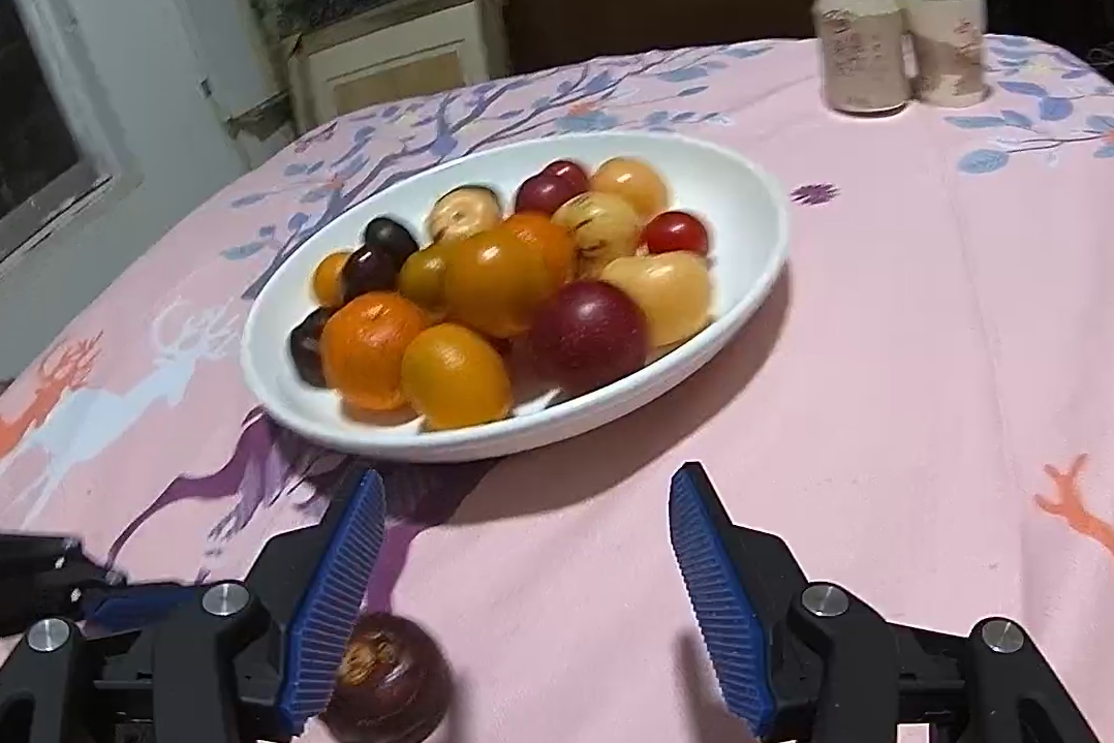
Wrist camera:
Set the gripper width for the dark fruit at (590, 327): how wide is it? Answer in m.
Around 0.034 m across.
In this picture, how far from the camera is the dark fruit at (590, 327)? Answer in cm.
It's about 19.1 cm away.
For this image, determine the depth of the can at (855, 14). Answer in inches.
Estimated at 13.7 in.
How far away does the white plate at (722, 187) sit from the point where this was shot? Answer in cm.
Maybe 30.1 cm.
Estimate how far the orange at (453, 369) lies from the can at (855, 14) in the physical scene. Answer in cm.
It's about 35.2 cm.
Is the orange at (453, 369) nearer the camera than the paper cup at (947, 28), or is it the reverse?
Going with the orange.
